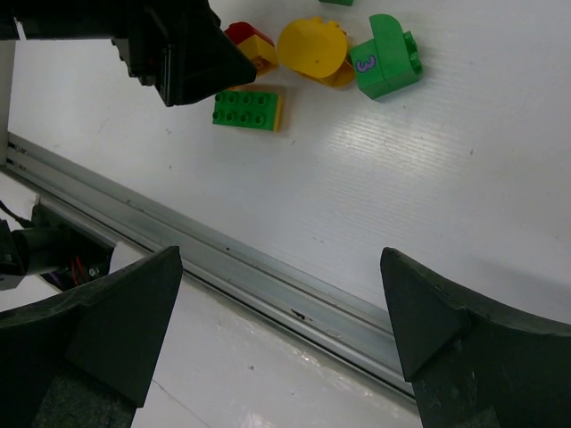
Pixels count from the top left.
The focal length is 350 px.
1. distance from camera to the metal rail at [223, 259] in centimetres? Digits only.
36.9
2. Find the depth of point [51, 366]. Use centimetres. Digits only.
7.1
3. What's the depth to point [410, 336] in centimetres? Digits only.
11.2
